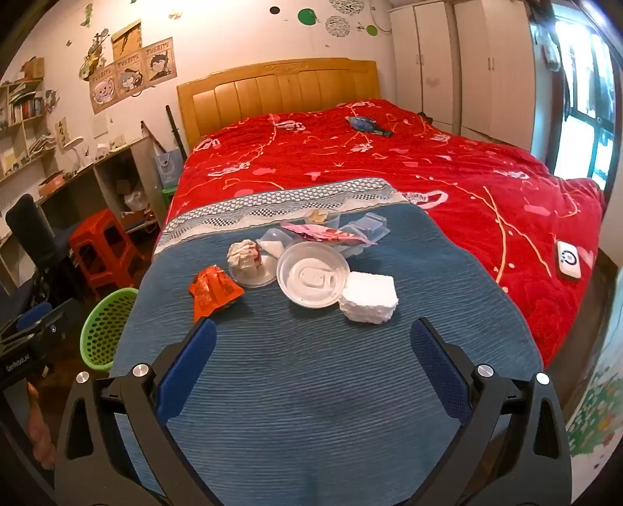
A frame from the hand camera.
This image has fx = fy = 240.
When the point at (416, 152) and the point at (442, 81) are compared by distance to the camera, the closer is the point at (416, 152).
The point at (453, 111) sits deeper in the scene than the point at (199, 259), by 42.0 inches.
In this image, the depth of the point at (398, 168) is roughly 28.9 inches.
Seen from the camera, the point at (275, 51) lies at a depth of 58.0 inches.
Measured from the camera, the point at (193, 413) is 7.6 inches away.
